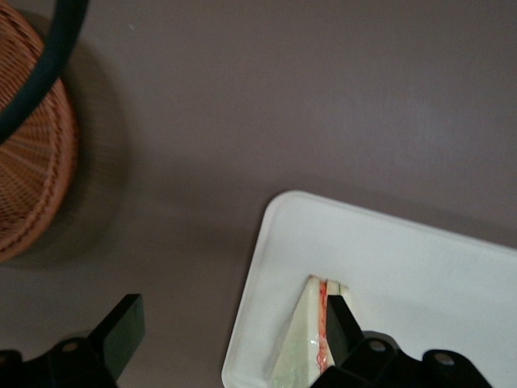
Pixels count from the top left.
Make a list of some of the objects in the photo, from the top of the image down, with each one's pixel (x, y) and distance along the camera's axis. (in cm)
1. brown wicker basket: [37, 162], 34.2 cm
2. white tray: [426, 288], 33.7 cm
3. wrapped sandwich: [304, 354], 36.3 cm

